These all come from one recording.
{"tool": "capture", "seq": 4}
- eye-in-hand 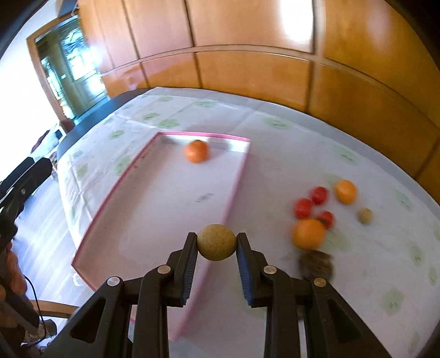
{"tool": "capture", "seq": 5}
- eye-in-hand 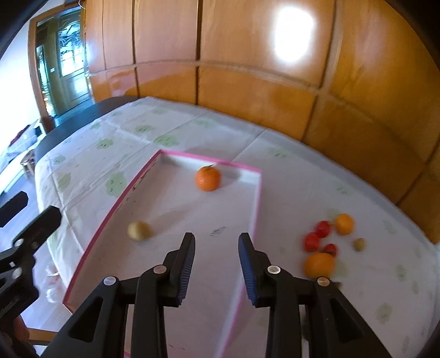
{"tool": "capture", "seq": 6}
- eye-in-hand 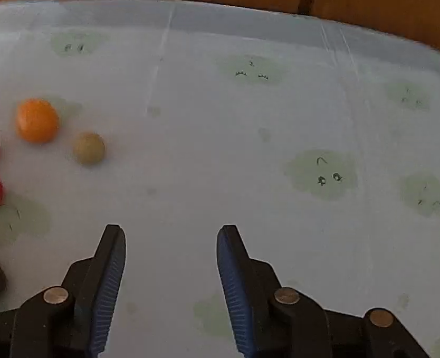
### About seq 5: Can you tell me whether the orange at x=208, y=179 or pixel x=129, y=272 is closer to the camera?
Pixel x=129, y=272

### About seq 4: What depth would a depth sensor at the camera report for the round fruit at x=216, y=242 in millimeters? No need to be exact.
107 mm

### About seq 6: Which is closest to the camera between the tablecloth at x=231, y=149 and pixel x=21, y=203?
Pixel x=21, y=203

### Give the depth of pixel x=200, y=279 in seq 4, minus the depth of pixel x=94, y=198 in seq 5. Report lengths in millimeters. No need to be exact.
-71 mm

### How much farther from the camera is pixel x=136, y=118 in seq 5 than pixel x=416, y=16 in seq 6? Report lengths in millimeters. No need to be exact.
108 mm

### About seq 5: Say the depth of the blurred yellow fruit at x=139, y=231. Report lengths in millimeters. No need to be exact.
198 mm

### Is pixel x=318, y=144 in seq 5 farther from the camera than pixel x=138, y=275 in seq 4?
Yes

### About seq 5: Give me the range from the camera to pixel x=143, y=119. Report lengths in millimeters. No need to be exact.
446 mm

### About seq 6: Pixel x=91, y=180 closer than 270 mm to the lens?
Yes

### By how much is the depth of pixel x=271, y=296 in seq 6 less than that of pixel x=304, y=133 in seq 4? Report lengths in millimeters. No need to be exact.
225 mm

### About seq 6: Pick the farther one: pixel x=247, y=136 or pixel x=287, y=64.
Pixel x=287, y=64

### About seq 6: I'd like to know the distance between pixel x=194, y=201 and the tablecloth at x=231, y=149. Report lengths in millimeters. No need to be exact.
52 mm

